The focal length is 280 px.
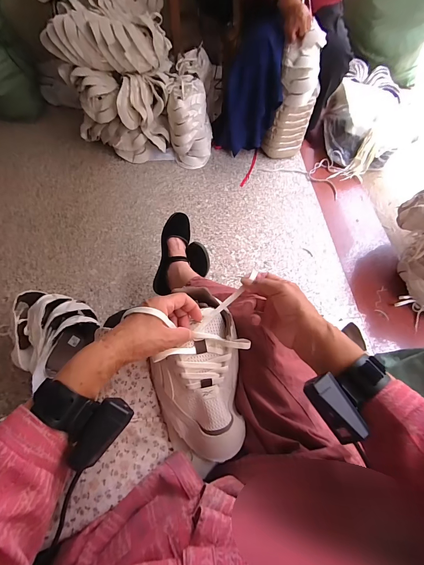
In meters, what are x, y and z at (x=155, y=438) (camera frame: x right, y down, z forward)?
(-0.077, 0.211, 0.380)

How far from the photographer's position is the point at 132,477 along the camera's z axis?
0.350m

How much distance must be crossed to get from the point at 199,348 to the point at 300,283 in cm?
63.8

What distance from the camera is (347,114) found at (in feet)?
3.910

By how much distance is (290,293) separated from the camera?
1.170 ft

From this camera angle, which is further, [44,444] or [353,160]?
[353,160]

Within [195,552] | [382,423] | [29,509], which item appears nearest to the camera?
[195,552]

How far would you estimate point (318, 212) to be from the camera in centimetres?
112.1

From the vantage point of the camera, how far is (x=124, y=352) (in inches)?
12.29

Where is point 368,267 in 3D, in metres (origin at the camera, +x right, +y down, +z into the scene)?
(0.567, -0.055, 1.018)

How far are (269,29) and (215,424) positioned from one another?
3.909 feet

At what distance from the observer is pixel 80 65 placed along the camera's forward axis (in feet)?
3.437

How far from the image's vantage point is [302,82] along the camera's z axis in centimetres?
97.2

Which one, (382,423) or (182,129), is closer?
(382,423)

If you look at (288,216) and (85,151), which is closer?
(288,216)

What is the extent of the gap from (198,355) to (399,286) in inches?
34.57

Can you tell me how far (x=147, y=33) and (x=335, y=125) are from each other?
0.839 meters

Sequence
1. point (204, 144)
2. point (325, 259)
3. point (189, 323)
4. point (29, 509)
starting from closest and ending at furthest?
point (29, 509) < point (189, 323) < point (325, 259) < point (204, 144)

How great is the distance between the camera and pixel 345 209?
1139 mm

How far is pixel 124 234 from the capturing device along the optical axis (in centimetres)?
104.6

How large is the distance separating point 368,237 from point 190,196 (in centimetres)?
71.5

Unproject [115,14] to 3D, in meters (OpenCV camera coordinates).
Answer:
(-0.390, -1.081, 1.137)

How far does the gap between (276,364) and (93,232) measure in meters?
0.881
